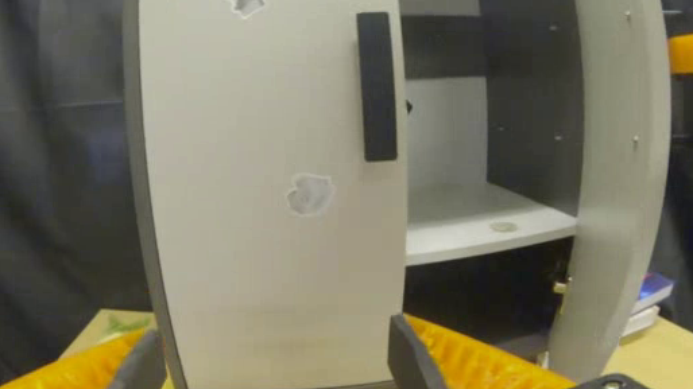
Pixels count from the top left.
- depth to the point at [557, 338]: 57.3 centimeters
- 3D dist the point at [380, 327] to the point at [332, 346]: 6.1 centimeters
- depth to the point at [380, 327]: 48.4 centimeters
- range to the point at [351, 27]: 39.0 centimeters
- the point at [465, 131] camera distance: 76.6 centimeters
